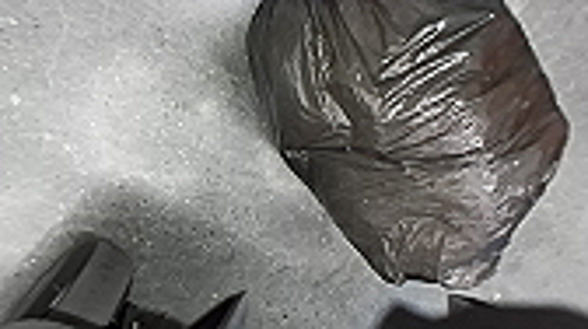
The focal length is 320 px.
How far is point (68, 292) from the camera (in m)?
0.300
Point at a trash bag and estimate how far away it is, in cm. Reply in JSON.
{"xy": [407, 99], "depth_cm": 23.6}
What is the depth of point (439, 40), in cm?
23.8
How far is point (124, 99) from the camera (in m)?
0.375
